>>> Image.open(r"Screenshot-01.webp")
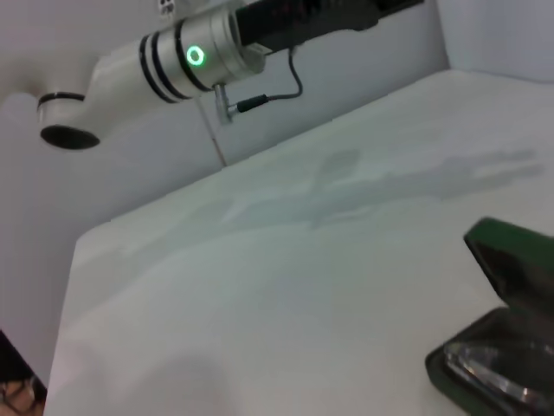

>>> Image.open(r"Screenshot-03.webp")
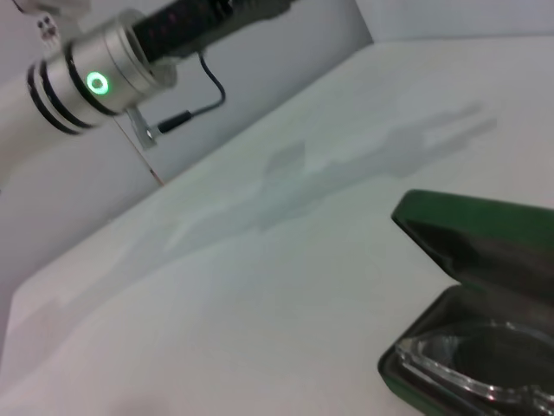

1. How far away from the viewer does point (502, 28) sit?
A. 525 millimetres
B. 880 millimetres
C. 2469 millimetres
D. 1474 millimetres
A.
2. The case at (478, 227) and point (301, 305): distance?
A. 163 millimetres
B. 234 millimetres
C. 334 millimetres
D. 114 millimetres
A.
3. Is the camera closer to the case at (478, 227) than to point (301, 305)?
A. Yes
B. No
A.
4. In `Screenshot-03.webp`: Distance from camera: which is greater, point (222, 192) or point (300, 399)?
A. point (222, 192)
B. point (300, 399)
A.
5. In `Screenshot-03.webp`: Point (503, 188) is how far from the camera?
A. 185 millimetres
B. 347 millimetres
B.
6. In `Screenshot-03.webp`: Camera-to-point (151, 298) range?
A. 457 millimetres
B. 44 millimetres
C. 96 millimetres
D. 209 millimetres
A.
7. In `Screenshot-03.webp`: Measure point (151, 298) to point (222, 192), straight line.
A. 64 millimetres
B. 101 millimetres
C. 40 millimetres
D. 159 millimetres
D.
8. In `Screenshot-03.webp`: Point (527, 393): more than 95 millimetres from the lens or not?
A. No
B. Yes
B.
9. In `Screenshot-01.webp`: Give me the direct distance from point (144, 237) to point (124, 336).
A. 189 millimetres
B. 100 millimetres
A.
